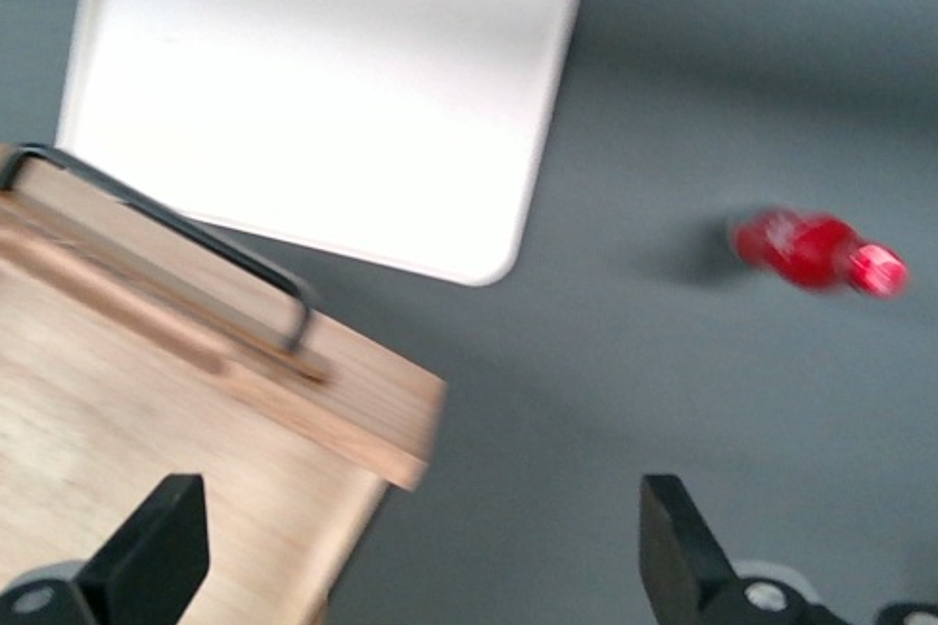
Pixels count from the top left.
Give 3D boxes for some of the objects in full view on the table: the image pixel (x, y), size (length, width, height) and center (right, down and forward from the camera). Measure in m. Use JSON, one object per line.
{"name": "red bottle", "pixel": [812, 252], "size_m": [0.046, 0.043, 0.186], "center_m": [0.226, -0.045, 0.512]}

